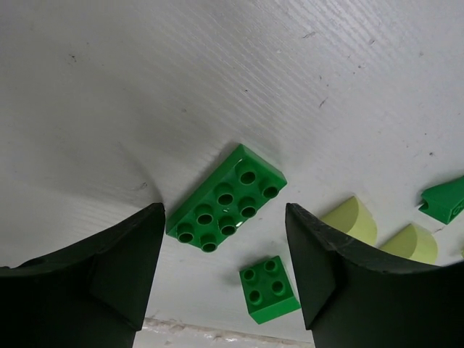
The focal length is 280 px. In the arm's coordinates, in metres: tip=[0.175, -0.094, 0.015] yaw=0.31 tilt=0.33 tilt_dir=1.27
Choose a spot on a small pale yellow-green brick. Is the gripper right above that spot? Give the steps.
Small pale yellow-green brick: pixel (413, 243)
Going straight down, the gripper lands at: (222, 208)
Offset right in the picture: about 0.135 m
Offset up in the picture: about -0.055 m
Picture right, in the arm's axes = (cos(yaw), sin(yaw)) = (cos(0.31), sin(0.31)) = (0.952, 0.305)
Picture up, in the arm's axes = (-sin(yaw), cos(yaw)) = (-0.305, 0.952)
Move = offset right * picture right + offset up * picture up = 0.135 * (0.952, 0.305) + (-0.055) * (-0.305, 0.952) = (0.145, -0.011) m
Target = tip + move = (0.175, -0.094) + (0.145, -0.011) = (0.320, -0.105) m
Distance to move = sqrt(0.145^2 + (-0.011)^2) = 0.145 m
Lined up (within 0.02 m)? 0.145 >= 0.02, so no
